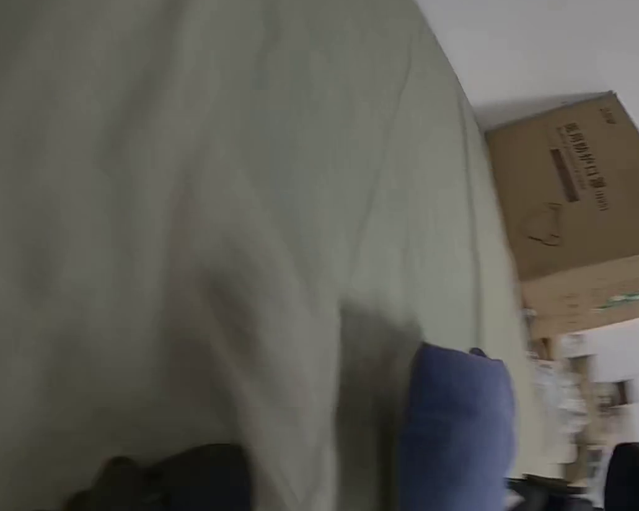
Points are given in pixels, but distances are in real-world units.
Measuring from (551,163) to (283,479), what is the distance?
106.7 centimetres

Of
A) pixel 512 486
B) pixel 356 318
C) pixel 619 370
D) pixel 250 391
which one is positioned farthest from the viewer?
pixel 619 370

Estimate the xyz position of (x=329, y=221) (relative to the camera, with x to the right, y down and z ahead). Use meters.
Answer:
(0.005, -0.017, 0.178)

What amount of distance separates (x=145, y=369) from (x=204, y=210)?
0.180 ft

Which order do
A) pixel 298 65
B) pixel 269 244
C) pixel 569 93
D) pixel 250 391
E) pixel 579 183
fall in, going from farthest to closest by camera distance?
pixel 569 93
pixel 579 183
pixel 298 65
pixel 269 244
pixel 250 391

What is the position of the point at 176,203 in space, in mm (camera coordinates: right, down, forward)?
(-47, -17, 110)

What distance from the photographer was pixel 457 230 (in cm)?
38.3

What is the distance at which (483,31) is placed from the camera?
0.782 m

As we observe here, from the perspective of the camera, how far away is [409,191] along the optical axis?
11.26 inches

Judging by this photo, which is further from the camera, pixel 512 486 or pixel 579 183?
pixel 579 183

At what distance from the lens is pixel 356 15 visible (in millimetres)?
311

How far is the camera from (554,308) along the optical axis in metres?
0.846

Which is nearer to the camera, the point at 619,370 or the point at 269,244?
the point at 269,244

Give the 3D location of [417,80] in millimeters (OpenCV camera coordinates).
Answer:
(120, -245, 438)

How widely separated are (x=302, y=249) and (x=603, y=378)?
10.600 feet

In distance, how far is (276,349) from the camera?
0.127 meters

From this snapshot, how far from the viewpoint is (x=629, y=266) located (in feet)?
2.034

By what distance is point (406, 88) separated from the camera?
14.74 inches

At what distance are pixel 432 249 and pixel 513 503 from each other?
0.251 meters

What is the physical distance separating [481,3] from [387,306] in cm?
93.8

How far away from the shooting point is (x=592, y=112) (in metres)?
0.829

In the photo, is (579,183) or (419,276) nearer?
(419,276)
